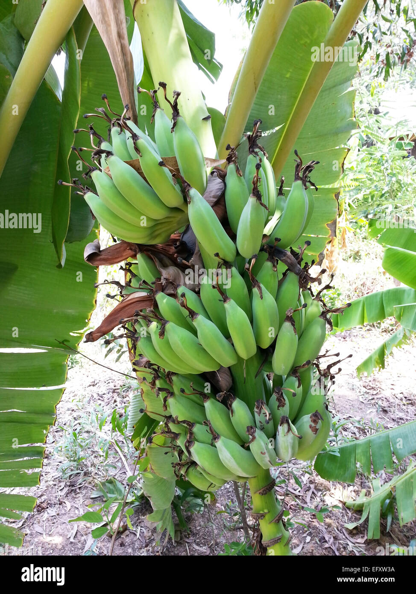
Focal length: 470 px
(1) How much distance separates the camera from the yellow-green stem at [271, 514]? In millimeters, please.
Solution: 751 mm
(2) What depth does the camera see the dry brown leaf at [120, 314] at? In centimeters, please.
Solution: 77.4 cm
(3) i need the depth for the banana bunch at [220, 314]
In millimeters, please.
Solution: 746 mm
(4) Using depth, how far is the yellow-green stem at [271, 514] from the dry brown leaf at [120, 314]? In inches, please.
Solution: 15.8 in
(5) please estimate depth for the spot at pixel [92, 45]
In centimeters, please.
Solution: 108.9 cm
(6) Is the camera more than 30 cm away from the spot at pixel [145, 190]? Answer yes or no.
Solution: yes
